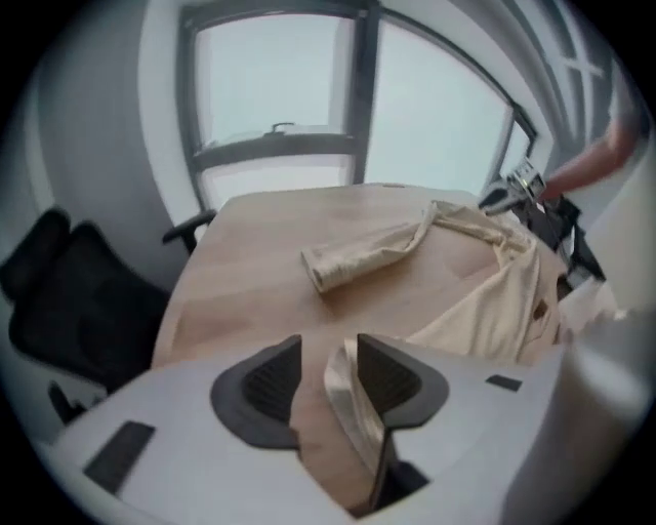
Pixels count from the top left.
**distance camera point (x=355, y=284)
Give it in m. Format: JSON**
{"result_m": 0.230}

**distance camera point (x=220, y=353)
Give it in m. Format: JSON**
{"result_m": 0.150}

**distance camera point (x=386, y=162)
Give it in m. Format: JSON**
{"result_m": 0.914}

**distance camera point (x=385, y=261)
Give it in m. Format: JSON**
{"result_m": 0.236}

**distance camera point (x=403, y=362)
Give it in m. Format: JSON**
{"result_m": 0.057}

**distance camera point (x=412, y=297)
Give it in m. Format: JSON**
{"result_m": 0.209}

